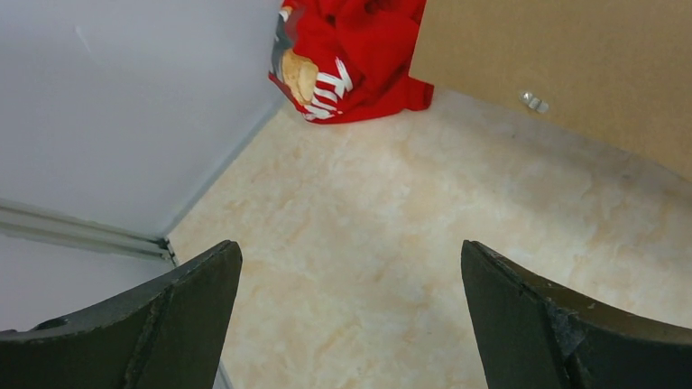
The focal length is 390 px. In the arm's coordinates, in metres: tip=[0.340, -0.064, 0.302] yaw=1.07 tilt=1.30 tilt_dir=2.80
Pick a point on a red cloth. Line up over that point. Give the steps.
Red cloth: at (352, 23)
Spot straight below the gripper: (498, 313)
Gap right in the picture: about -0.100 m
Gap up in the picture: about 0.326 m
Picture right, in the arm's axes = (cos(yaw), sin(yaw)) = (cos(1.07), sin(1.07)) = (0.480, 0.877)
Picture up, in the arm's axes = (-sin(yaw), cos(yaw)) = (-0.877, 0.480)
Move = gap right * picture right + gap up * picture up = -0.100 * (0.480, 0.877) + 0.326 * (-0.877, 0.480) = (-0.334, 0.069) m
Goal = tip + move = (0.340, -0.064) + (-0.334, 0.069) = (0.006, 0.005) m
Distance to move = sqrt((-0.334)^2 + 0.069^2) = 0.341 m
Already lined up (within 0.02 m)? 0.341 >= 0.02, so no
